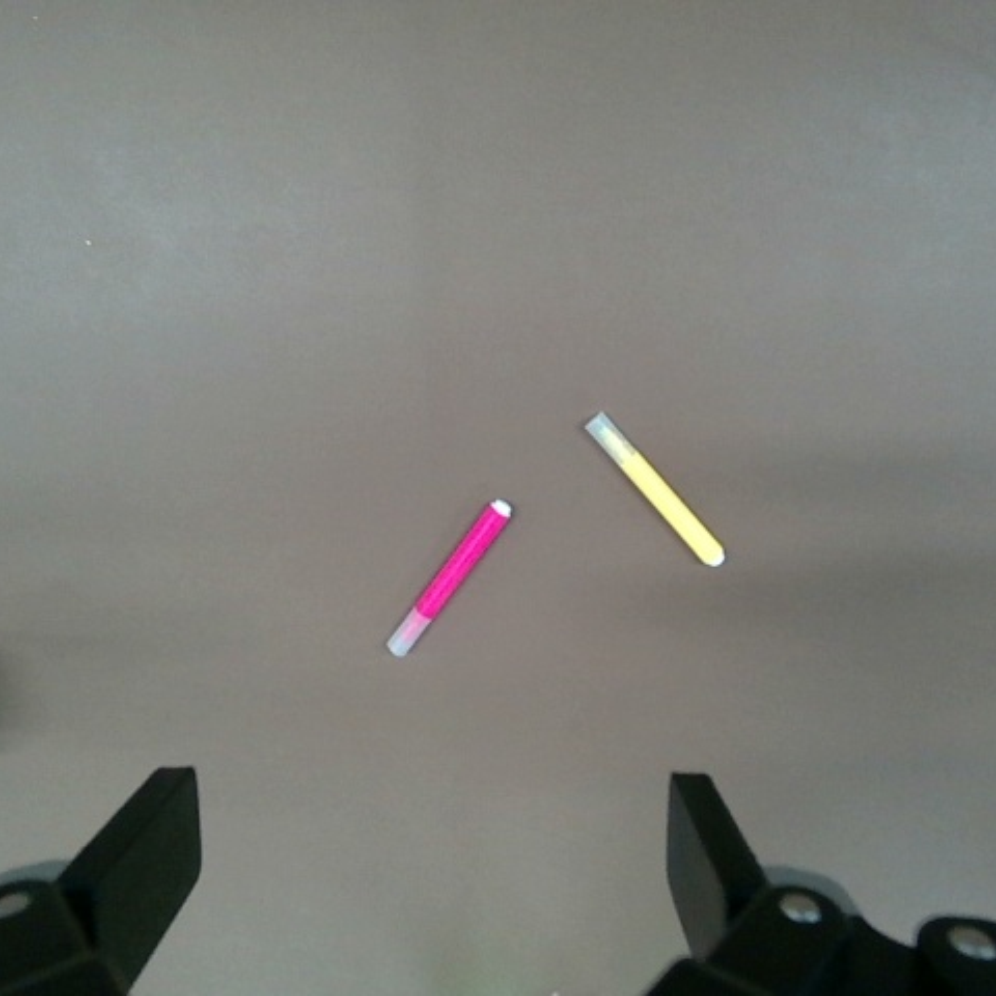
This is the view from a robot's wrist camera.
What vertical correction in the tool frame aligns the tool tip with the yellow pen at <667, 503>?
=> Up by 1.4 cm
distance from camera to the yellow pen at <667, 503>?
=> 54.1 cm
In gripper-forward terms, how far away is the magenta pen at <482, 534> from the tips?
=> 38.7 cm
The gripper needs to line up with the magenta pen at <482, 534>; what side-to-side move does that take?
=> Right by 0.6 cm
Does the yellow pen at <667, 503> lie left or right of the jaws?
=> Right
